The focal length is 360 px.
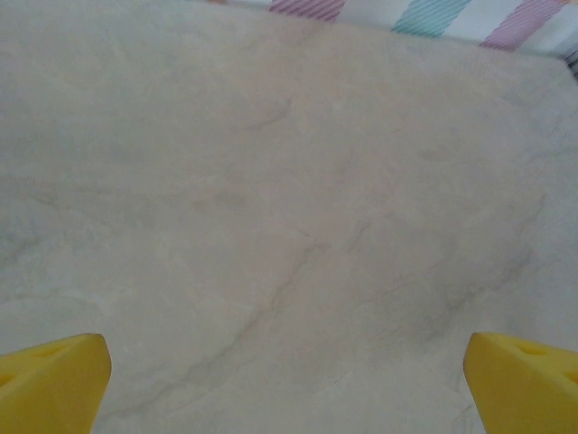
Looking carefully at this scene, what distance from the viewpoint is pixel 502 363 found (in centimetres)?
8.1

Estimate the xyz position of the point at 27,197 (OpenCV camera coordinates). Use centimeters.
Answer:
(-17.0, -1.4, 23.2)

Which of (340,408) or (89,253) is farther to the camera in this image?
(340,408)

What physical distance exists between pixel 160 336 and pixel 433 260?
0.826ft

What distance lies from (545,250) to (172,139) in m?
0.42

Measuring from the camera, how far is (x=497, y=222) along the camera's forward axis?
1.295 ft

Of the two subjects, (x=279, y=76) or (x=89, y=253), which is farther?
(x=279, y=76)

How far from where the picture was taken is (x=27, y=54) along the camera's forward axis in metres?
0.27

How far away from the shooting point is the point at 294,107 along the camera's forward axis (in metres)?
0.35

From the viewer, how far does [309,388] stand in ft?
0.83

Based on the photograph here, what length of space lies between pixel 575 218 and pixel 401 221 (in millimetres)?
288

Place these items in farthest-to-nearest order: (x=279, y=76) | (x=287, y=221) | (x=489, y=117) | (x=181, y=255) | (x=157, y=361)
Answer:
1. (x=489, y=117)
2. (x=279, y=76)
3. (x=287, y=221)
4. (x=181, y=255)
5. (x=157, y=361)

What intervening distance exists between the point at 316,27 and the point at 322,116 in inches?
4.94

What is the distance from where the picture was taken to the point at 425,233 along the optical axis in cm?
34.9

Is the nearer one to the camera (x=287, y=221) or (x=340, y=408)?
(x=340, y=408)

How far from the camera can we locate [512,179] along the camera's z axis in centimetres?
43.5

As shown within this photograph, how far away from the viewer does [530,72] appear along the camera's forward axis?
559 mm

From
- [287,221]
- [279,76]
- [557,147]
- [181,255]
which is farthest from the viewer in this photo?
[557,147]

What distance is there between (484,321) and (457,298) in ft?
0.12

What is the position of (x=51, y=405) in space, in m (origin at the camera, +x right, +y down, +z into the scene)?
(-0.050, 0.040, 0.076)

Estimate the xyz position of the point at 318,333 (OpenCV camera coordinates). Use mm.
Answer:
(26, 88, 271)

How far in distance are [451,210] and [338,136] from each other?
0.475 feet

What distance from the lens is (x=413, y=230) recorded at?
0.34m
